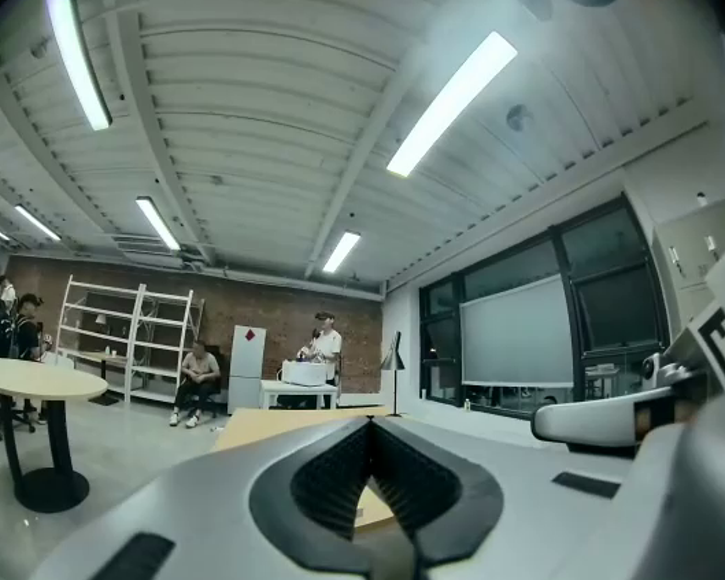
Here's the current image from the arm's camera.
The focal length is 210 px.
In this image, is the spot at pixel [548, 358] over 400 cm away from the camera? No.
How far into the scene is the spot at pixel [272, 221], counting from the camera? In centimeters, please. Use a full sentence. The spot at pixel [272, 221] lies at roughly 272.4 cm from the camera.
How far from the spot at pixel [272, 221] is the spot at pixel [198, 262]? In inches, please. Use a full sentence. In the real scene, the spot at pixel [198, 262] and the spot at pixel [272, 221] are separated by 73.4 in, point to point.
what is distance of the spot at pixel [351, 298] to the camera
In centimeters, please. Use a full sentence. The spot at pixel [351, 298] has a depth from the camera of 465.5 cm.
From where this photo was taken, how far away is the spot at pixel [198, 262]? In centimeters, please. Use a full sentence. The spot at pixel [198, 262] appears at a camera distance of 323.9 cm.
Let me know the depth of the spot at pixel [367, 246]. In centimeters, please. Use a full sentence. The distance from the camera to the spot at pixel [367, 246] is 330.9 cm.
